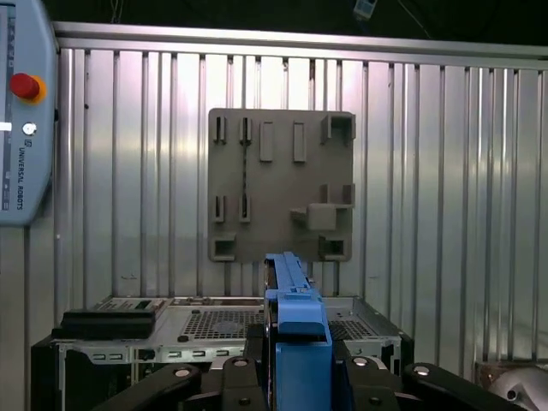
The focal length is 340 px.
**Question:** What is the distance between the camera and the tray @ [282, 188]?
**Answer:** 485 millimetres

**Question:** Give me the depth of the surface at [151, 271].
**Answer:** 484 millimetres

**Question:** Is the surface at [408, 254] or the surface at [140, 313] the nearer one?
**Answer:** The surface at [140, 313]

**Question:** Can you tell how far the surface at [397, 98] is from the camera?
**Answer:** 508 millimetres

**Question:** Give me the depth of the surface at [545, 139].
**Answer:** 526 millimetres

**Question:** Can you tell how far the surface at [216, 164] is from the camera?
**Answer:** 479 millimetres

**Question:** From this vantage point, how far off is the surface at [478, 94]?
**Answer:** 520 millimetres

